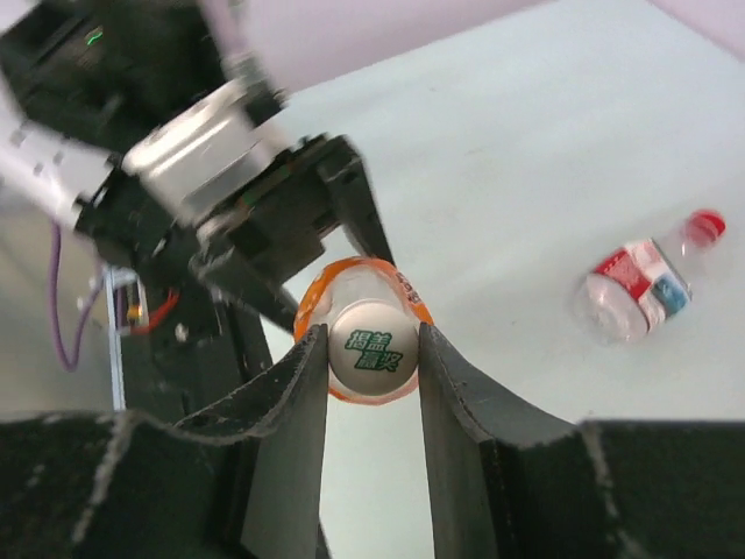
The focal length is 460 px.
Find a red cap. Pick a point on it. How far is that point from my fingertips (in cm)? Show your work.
Where the fingertips would meet: pixel (374, 333), depth ≈ 14.9 cm
Red cap: pixel (704, 226), depth ≈ 44.1 cm
Ahead = object depth − fingertip depth = 44.1 − 14.9 = 29.2 cm
Right of the fingertips ≈ 32.2 cm
Down from the fingertips ≈ -7.2 cm
Total distance = √(ahead² + right² + down²) = √(29.2² + 32.2² + (-7.2)²) = 44.1 cm
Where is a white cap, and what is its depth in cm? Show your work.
Position in the image: (374, 337)
Opposite edges: (371, 395), (375, 300)
Apparent span = √((375 − 371)² + (395 − 300)²) = 95 px
Physical span ≈ 3.1 cm
Distance = focal length × physical span ÷ apparent span = 460 × 3.1 ÷ 95 = 15.0 cm
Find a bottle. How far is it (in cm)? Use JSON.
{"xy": [370, 308], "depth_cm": 14.1}
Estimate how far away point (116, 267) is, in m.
0.43
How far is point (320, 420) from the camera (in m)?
0.12
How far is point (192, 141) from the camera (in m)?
0.16
